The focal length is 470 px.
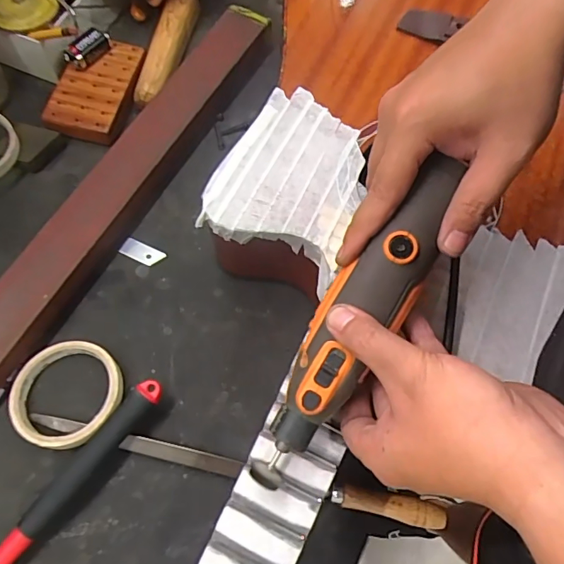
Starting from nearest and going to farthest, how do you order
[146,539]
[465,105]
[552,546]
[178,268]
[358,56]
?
[552,546], [465,105], [146,539], [358,56], [178,268]

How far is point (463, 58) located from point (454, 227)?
0.283 ft

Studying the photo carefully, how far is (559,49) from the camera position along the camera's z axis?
0.756 ft

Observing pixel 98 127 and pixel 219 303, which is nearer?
pixel 219 303

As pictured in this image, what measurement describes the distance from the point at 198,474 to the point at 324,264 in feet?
0.678

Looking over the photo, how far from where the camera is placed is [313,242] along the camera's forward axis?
35.1cm

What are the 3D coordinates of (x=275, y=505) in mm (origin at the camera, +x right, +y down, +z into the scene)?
(-4, 136, 280)

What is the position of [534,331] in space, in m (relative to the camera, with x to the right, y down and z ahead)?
(0.180, 0.035, 0.334)

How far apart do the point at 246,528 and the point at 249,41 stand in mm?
497

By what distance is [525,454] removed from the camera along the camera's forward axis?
0.632 feet

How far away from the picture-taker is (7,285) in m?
0.408

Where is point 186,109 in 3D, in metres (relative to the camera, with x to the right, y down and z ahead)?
(-0.100, -0.181, 0.489)

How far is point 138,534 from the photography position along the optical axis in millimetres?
368

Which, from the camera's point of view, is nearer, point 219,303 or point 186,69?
point 219,303

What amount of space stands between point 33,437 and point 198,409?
0.440 feet

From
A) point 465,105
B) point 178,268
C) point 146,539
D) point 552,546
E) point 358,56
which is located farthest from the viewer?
point 178,268

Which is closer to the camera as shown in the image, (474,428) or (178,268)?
(474,428)

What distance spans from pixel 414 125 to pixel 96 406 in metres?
0.340

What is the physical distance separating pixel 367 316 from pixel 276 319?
0.201 m

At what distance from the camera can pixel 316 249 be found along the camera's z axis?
0.352 meters

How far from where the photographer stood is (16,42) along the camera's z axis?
51.3 centimetres

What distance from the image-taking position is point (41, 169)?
504mm

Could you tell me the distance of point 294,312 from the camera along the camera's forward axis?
44.0cm
